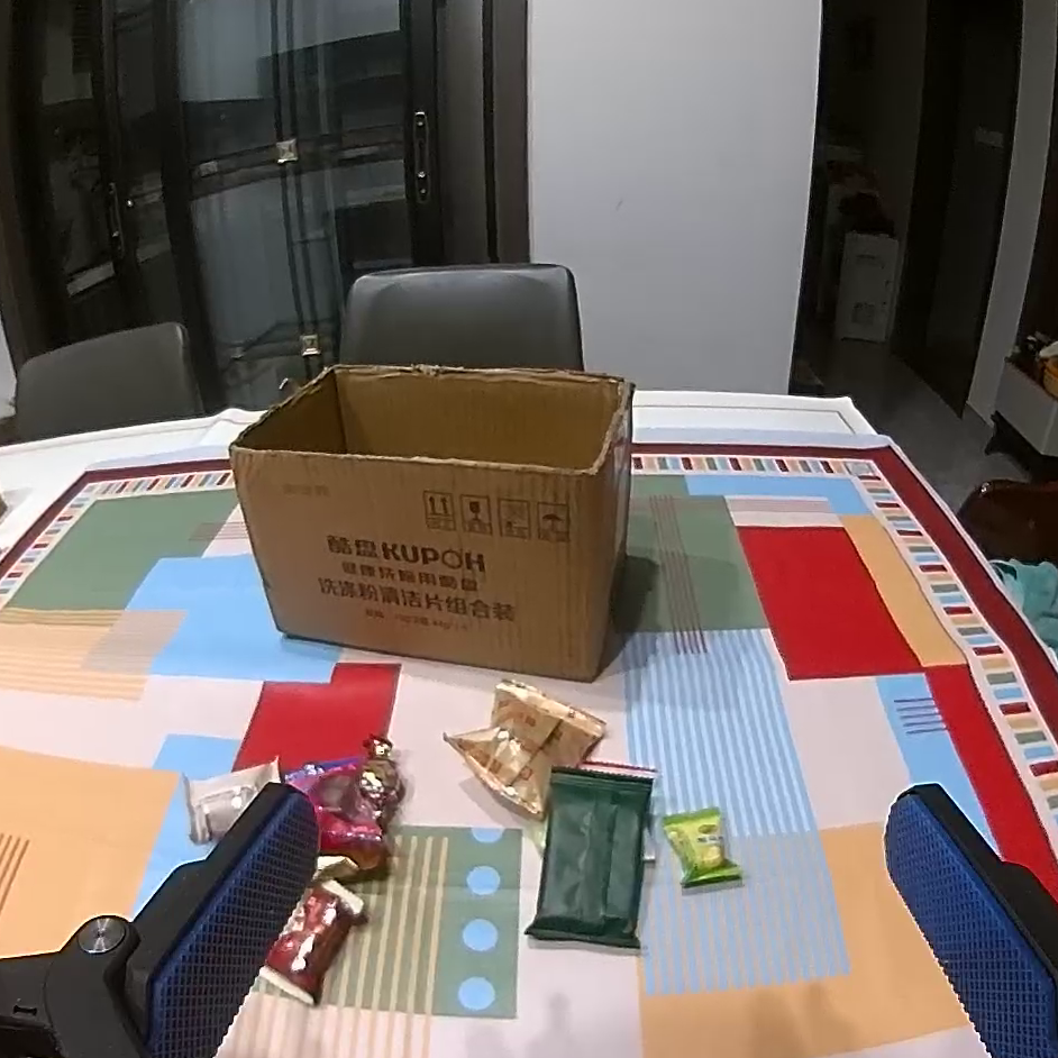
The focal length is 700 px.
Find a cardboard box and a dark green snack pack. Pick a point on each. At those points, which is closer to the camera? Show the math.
Cardboard box: pixel (420, 510), depth ≈ 37.5 cm
Dark green snack pack: pixel (589, 900), depth ≈ 30.6 cm
Compare the depths: 30.6 < 37.5
Closer to the camera: dark green snack pack
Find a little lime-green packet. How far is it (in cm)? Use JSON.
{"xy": [694, 835], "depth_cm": 33.9}
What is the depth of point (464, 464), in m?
0.352
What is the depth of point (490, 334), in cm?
100.0
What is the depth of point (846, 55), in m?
2.829
